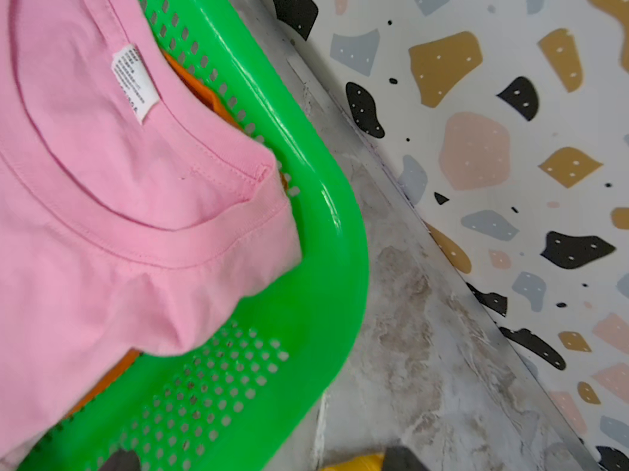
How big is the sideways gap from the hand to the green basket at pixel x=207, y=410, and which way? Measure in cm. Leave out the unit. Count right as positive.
-2.8
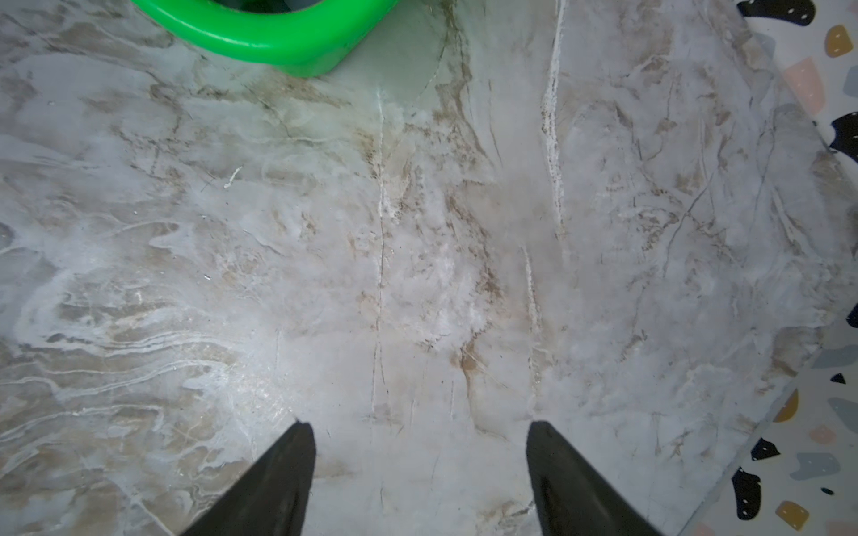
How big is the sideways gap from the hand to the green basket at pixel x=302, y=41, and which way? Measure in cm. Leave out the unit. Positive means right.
-5.1
